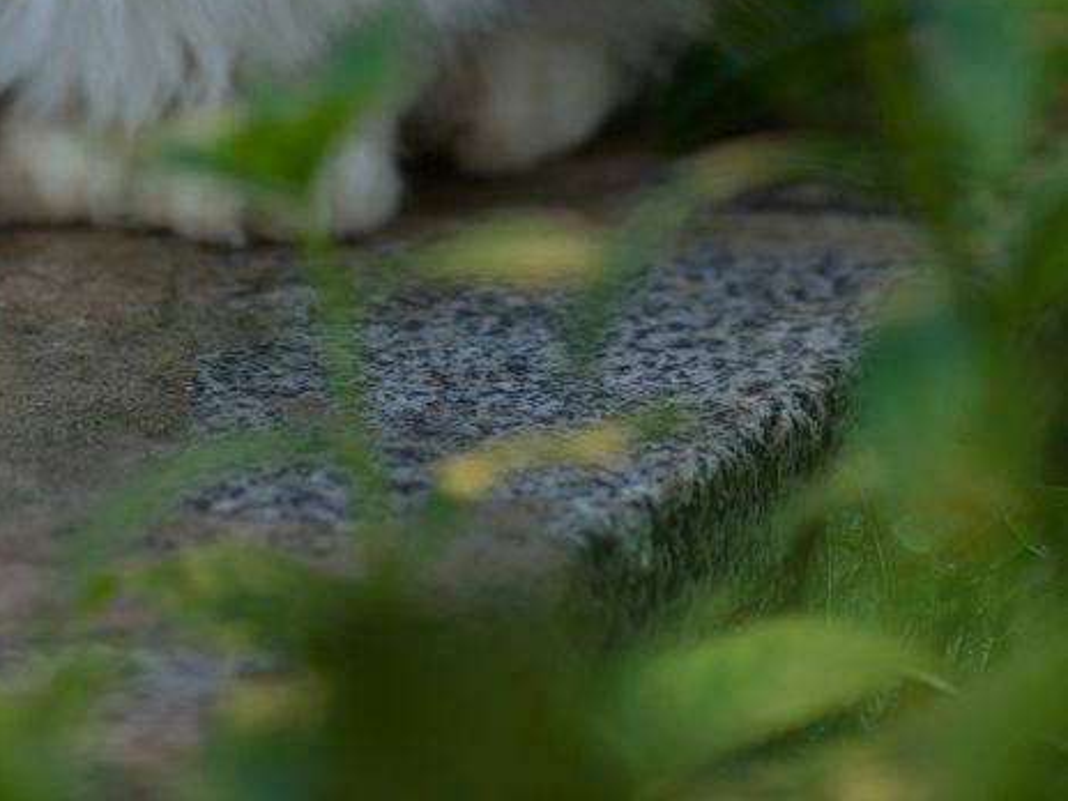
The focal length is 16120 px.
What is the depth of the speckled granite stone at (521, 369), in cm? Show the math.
Endpoints: (192, 383), (898, 277)
Real size ~ 12.1 cm
Size in pixels = sqrt((898 - 192)**2 + (383 - 277)**2) = 714 px
Depth = focal length * real size / size in pixels = 16120 * 12.1 / 714 = 273.2 cm
